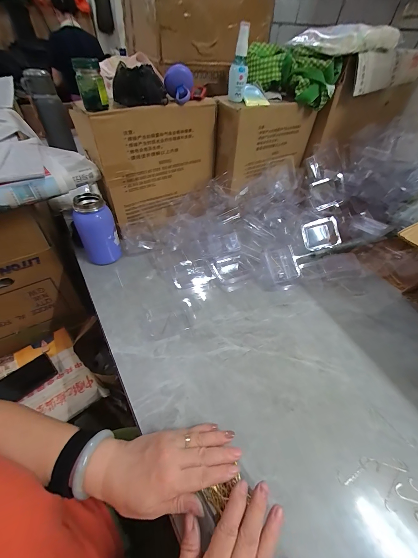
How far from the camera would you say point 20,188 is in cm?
43.0

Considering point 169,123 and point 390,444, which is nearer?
point 390,444

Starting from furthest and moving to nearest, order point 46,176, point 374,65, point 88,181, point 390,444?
point 374,65 → point 88,181 → point 46,176 → point 390,444

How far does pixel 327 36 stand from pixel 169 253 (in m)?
0.597

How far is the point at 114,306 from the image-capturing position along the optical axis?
1.526ft

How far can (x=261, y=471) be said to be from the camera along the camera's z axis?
11.73 inches

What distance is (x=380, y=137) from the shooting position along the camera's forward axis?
25.70 inches

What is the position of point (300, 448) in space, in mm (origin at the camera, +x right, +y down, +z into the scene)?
(124, 230, 315)

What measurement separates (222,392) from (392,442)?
247mm

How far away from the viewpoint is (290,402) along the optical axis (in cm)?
35.6

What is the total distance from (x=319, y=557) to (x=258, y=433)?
0.406ft

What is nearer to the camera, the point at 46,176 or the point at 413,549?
the point at 413,549

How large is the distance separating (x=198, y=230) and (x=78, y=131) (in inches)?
12.35

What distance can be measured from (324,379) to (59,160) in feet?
2.231

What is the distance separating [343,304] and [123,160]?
553 millimetres

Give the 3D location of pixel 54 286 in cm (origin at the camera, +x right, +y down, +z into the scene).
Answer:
(-43.5, 2.2, 66.3)

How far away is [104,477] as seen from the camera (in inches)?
10.15

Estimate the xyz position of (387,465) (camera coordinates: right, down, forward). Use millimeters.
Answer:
(238, 249, 307)

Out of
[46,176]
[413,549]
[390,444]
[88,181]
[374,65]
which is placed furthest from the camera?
[374,65]

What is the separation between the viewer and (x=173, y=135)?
0.521 m

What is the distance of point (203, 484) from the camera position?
0.847ft

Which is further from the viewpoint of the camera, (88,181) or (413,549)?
(88,181)

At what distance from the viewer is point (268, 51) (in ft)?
1.897
